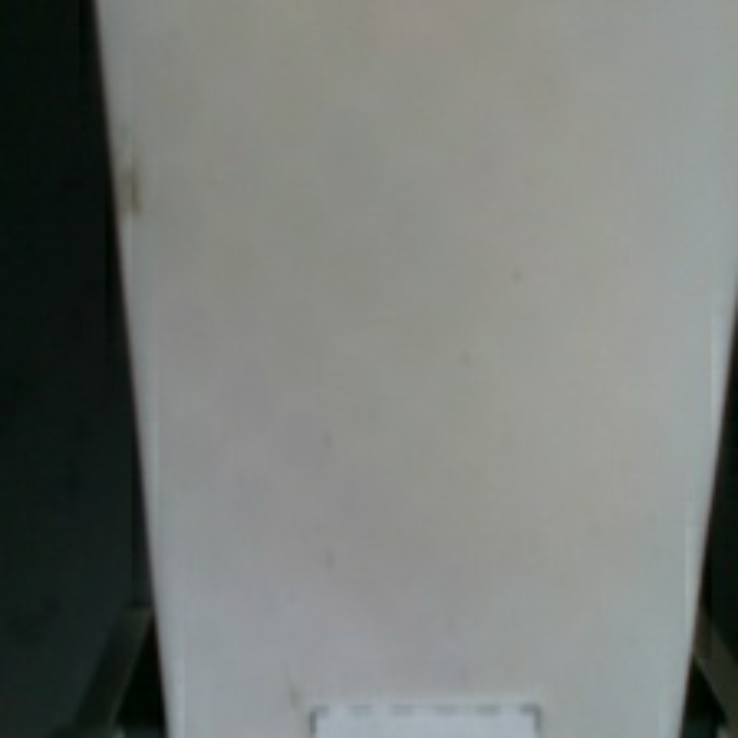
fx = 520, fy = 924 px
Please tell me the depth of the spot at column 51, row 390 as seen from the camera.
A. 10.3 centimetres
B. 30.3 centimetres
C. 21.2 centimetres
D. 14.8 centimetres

C

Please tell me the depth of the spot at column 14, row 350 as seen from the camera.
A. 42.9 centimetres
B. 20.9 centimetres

B

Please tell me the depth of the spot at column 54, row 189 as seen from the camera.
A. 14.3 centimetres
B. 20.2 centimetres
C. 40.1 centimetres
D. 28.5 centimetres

B

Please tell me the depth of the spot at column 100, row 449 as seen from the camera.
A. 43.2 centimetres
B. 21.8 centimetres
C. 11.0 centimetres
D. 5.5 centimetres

B

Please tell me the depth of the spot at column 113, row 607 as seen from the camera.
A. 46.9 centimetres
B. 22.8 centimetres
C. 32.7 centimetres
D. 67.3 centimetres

B

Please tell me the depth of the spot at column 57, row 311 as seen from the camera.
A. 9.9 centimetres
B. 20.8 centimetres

B

